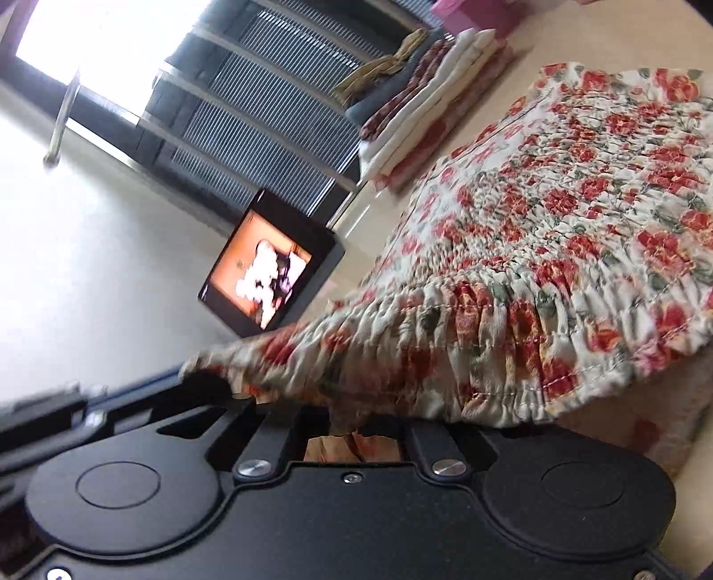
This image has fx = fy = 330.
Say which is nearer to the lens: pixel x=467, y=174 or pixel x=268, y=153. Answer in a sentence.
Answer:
When pixel x=467, y=174 and pixel x=268, y=153 are compared by distance to the camera, the closer is pixel x=467, y=174.
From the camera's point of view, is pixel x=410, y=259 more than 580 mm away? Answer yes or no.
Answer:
no
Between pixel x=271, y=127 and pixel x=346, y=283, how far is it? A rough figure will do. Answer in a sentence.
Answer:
Measured point to point, pixel x=346, y=283 and pixel x=271, y=127 are 479 mm apart.
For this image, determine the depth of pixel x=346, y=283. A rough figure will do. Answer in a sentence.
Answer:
The scene depth at pixel x=346, y=283 is 410 mm.
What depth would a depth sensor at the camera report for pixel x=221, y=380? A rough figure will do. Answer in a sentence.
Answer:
The distance from the camera to pixel x=221, y=380 is 92 mm.
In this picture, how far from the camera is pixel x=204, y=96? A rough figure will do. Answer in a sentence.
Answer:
The estimated depth of pixel x=204, y=96 from the camera is 612 mm.
